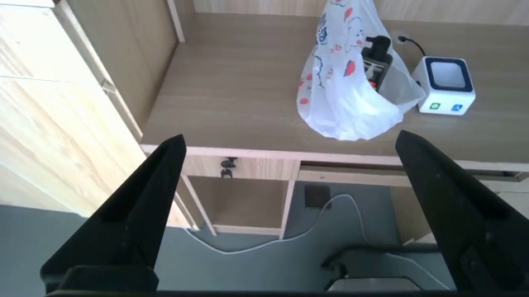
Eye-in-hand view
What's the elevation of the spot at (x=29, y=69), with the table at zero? Its height is 12.9 centimeters.
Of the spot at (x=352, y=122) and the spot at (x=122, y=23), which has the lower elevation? The spot at (x=352, y=122) is lower.
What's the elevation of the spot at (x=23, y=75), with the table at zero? It's 11.3 centimeters up.
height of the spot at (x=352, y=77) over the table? Its height is 12.4 centimeters.
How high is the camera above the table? The camera is at 43.1 centimeters.
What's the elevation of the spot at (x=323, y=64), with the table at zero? It's 8.5 centimeters up.
